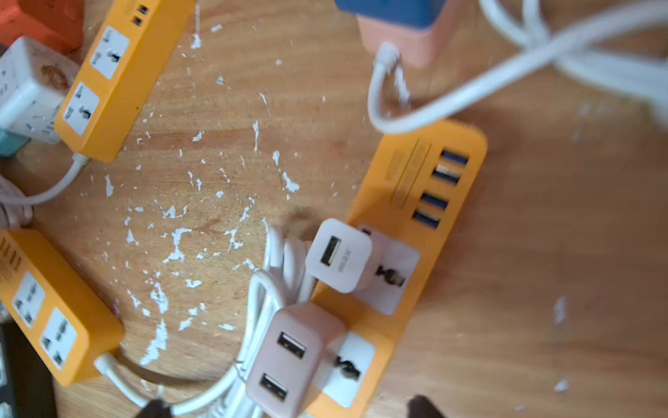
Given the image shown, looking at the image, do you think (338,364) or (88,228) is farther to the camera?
(88,228)

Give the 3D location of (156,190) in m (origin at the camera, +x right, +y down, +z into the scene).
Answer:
(-0.145, -0.014, 0.256)

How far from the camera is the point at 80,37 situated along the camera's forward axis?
0.307 meters

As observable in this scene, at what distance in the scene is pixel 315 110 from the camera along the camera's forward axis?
22.7 cm

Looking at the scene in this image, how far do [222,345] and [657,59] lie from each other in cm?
27.6

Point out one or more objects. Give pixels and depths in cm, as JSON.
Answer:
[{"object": "orange power strip", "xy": [398, 264], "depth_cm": 17.1}]

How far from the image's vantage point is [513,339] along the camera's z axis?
18.0 cm

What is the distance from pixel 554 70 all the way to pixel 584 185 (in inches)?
2.25

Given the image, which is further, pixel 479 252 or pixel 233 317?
pixel 233 317

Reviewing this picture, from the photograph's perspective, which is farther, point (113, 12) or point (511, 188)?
point (113, 12)

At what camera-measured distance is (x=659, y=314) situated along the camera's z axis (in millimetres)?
168

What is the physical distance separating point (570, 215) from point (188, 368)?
0.813ft

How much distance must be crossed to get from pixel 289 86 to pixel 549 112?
151 millimetres

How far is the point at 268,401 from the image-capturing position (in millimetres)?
127

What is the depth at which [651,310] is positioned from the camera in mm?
169

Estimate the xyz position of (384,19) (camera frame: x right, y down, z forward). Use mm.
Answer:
(25, -92, 186)

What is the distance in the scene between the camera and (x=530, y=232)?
18.6 cm

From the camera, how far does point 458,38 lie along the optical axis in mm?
209
